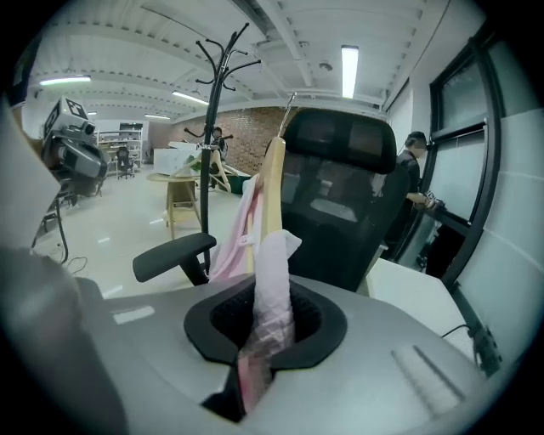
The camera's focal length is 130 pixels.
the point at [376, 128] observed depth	262 millimetres
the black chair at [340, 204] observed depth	382 millimetres
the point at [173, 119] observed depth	4755 millimetres
